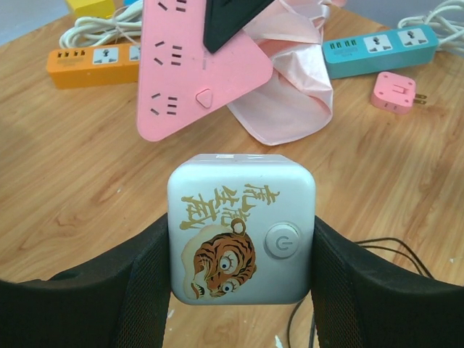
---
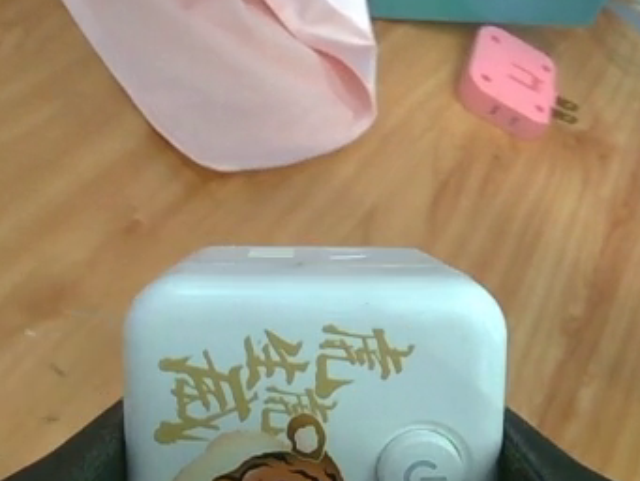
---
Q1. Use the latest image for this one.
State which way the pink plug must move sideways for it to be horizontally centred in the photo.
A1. Left.

